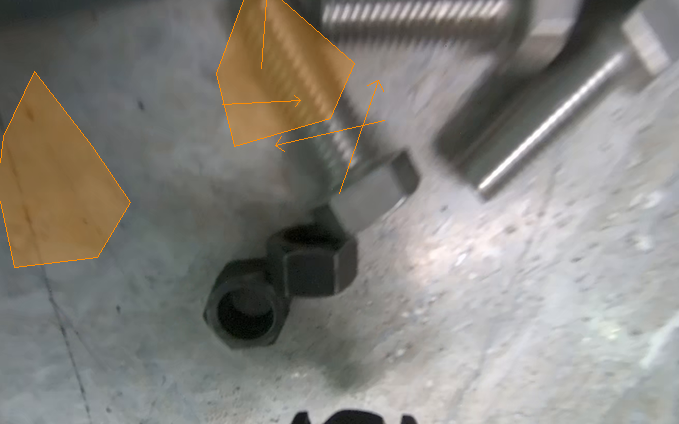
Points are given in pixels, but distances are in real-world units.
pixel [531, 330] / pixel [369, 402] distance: 5.7 cm
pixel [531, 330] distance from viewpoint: 10.9 cm
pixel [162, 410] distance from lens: 11.1 cm
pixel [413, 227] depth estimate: 9.9 cm
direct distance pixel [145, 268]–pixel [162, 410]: 4.6 cm
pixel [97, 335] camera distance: 10.4 cm
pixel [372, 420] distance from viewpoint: 8.9 cm
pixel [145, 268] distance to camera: 9.9 cm
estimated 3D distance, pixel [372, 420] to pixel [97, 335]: 8.3 cm
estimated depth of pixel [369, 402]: 11.3 cm
